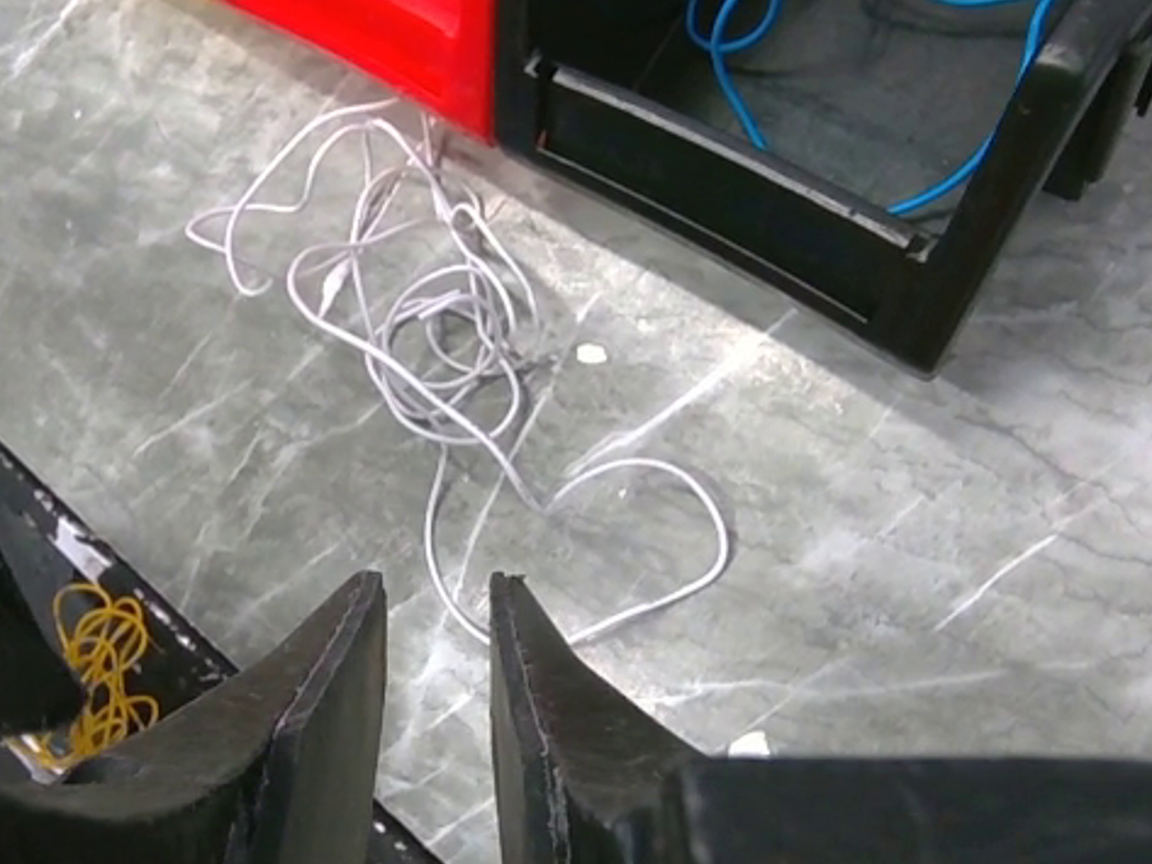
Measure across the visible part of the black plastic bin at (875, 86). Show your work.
True span ≈ 12.8 cm
Opposite edges: (500, 135), (1116, 135)
Span in pixels = 1116 - 500 = 616 px
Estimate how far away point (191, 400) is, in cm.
31.3
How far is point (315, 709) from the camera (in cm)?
9.5
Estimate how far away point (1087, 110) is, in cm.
15.9
